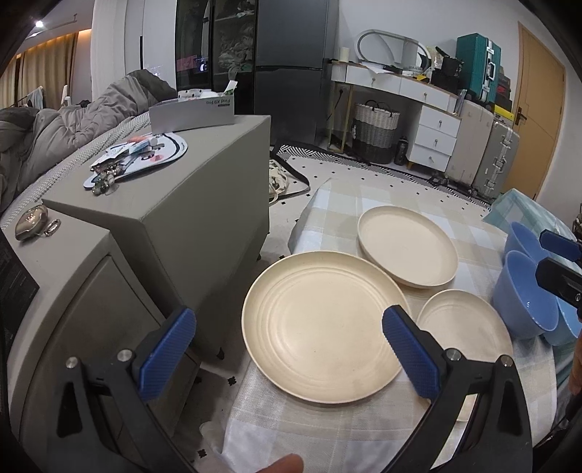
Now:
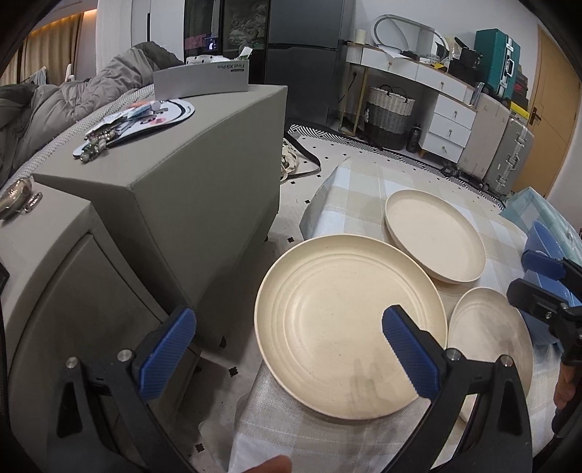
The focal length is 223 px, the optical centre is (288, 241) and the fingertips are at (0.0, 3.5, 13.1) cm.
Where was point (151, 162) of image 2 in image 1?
[156, 198]
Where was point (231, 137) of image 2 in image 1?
[220, 171]
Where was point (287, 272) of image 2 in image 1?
[269, 285]
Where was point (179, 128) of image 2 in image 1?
[175, 165]
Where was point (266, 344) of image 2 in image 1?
[253, 345]
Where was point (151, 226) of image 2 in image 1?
[157, 250]
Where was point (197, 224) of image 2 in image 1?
[194, 247]
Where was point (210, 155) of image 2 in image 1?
[202, 188]
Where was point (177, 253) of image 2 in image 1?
[178, 272]
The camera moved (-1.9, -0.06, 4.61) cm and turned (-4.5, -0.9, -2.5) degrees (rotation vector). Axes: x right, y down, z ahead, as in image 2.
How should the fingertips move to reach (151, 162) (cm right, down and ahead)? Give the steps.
In image 1: (156, 198)
Lens distortion: too large to triangulate
Depth: about 14.3 cm
Right of the camera: about -10.8 cm
Down from the camera: about -6.1 cm
Offset = (right, down, depth) - fingertips = (-10.8, -6.1, 14.3) - (0.0, 3.5, 13.1) = (-10.8, -9.6, 1.2) cm
Between the fingers? no
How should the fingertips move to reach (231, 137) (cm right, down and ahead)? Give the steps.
In image 1: (220, 171)
Lens distortion: too large to triangulate
Depth: about 25.1 cm
Right of the camera: about -7.1 cm
Down from the camera: about -12.9 cm
Offset = (right, down, depth) - fingertips = (-7.1, -12.9, 25.1) - (0.0, 3.5, 13.1) = (-7.1, -16.4, 12.0) cm
Between the fingers? no
